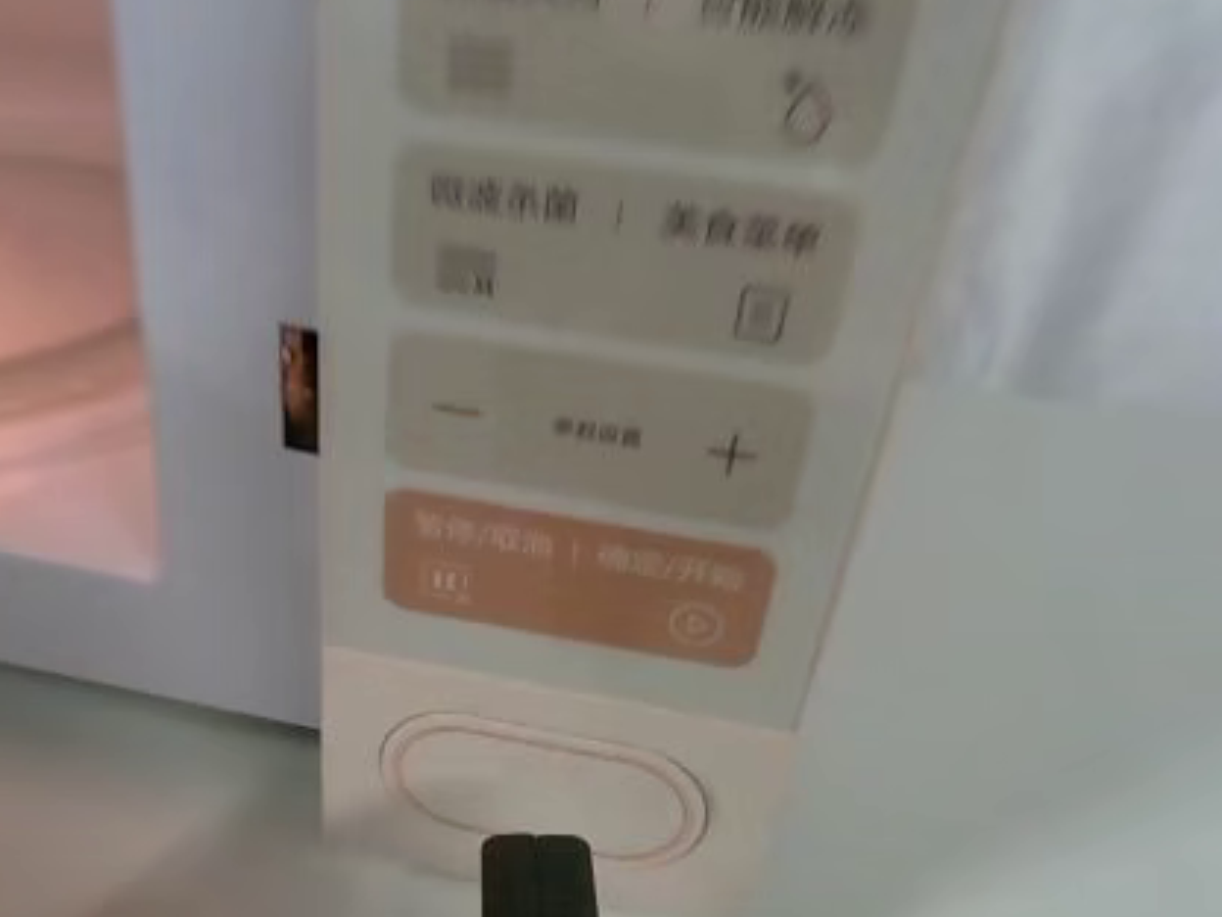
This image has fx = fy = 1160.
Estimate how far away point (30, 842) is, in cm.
23.2
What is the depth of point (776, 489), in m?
0.16
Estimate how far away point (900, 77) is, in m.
0.13
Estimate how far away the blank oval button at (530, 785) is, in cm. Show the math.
Actual size ≈ 5.7 cm
Edges: (384, 757), (707, 820)
Size in pixels = √((707 - 384)² + (820 - 757)²) = 329 px
Depth = focal length · actual size / size in pixels = 1160 · 5.7 / 329 = 20.1 cm
